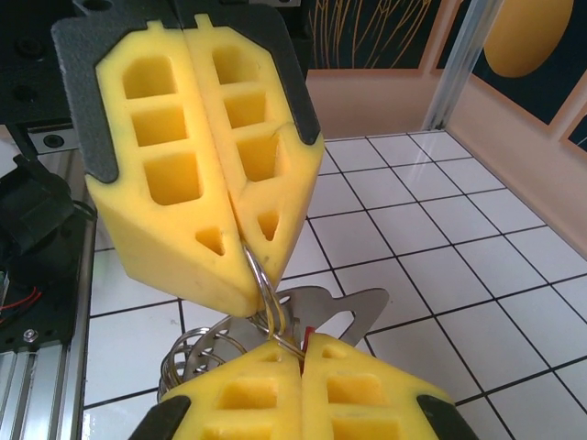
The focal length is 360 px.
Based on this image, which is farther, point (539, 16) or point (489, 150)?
point (489, 150)

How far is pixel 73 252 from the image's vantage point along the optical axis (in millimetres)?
452

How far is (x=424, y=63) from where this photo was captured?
0.761m

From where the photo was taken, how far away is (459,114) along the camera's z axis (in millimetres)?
821

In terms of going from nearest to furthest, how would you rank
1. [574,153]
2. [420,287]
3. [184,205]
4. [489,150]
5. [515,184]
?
[184,205], [420,287], [574,153], [515,184], [489,150]

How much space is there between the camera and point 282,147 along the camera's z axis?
83 millimetres

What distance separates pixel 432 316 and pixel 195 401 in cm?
44.7

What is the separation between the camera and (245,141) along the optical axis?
3.13 inches

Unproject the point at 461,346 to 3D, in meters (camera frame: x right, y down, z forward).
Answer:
(0.202, 0.146, 0.431)

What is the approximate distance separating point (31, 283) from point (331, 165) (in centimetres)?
48.2

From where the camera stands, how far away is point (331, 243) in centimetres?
52.7

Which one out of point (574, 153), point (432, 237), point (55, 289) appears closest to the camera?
point (55, 289)

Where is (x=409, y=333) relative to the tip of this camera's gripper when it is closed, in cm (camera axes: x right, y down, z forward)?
(13.8, 9.8, 34.3)

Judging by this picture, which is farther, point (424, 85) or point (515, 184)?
point (424, 85)

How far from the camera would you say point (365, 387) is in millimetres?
71

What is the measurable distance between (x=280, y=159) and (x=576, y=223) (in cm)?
71.0

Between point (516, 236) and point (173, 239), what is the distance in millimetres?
641

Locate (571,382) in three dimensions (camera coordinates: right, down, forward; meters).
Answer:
(0.320, 0.183, 0.412)

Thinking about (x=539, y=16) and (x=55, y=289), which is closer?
(x=55, y=289)

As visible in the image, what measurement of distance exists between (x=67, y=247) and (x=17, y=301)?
0.074 meters

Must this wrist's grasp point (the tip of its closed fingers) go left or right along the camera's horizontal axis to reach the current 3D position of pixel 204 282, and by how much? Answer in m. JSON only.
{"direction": "left", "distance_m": 0.021}

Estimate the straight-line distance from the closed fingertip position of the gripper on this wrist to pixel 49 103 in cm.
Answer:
10.3

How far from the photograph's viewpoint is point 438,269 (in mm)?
514

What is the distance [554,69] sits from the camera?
0.605 metres

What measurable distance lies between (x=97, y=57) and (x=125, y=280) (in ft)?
1.375

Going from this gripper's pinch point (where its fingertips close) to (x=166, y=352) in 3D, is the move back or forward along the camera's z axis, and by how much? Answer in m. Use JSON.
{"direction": "forward", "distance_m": 0.293}

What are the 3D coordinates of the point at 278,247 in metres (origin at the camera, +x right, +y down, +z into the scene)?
(-0.003, 0.005, 0.076)
